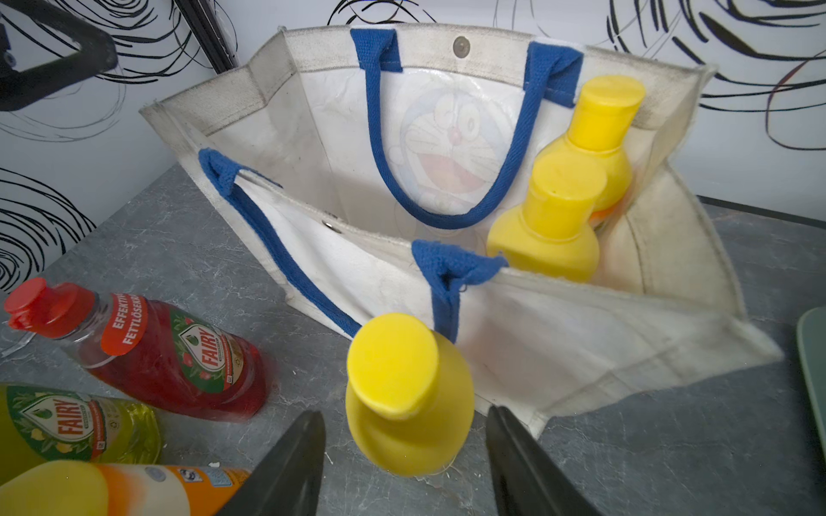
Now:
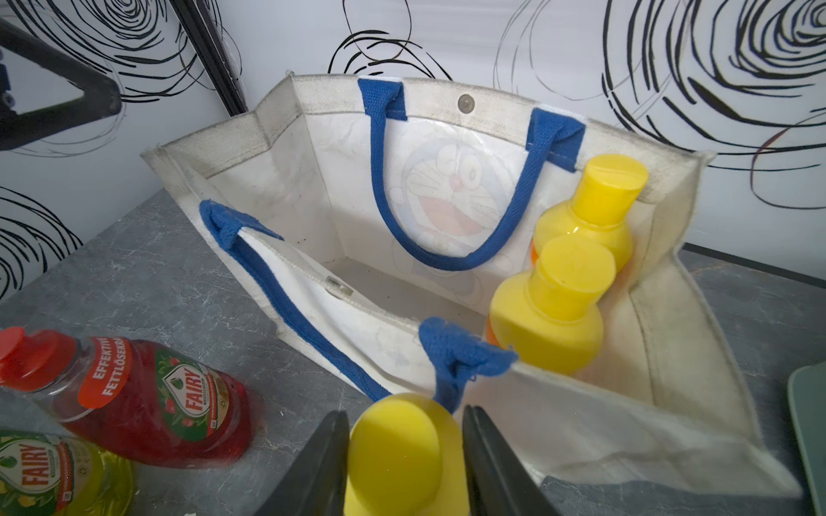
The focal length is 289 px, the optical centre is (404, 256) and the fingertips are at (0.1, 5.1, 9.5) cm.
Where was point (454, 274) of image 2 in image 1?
[457, 233]
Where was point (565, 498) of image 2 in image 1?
[569, 439]
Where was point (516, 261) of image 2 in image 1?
[515, 205]
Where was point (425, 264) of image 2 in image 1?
[427, 225]
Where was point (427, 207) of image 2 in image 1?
[427, 166]
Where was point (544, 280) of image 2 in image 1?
[535, 195]
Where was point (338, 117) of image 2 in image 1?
[333, 73]
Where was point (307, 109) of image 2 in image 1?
[302, 67]
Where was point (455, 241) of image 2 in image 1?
[456, 198]
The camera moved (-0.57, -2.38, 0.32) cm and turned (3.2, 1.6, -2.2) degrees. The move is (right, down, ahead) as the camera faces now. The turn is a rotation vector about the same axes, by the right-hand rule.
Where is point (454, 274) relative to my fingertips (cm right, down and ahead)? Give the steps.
Same point in image 1: (457, 233)
Lens distortion: small, but non-square pixels can throw off triangulation
Depth by eye: about 33.6 cm
Right of the camera: about 5.8 cm
Down from the camera: about 1.9 cm
Offset = (right, down, depth) - fingertips = (5.8, 1.9, 33.6) - (0.1, 5.1, 9.5) = (5.7, -3.2, 24.1) cm
Would the fingertips close on that exact spot? no
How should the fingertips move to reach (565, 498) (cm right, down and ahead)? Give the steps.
Same point in image 1: (569, 439)
Lens distortion: small, but non-square pixels can throw off triangulation
Depth by eye: about 25.8 cm
Right of the camera: about 14.4 cm
Down from the camera: about 20.2 cm
Offset = (right, down, depth) - fingertips = (14.4, 20.2, 25.8) - (0.1, 5.1, 9.5) = (14.3, 15.1, 16.3) cm
Would the fingertips close on that exact spot? no
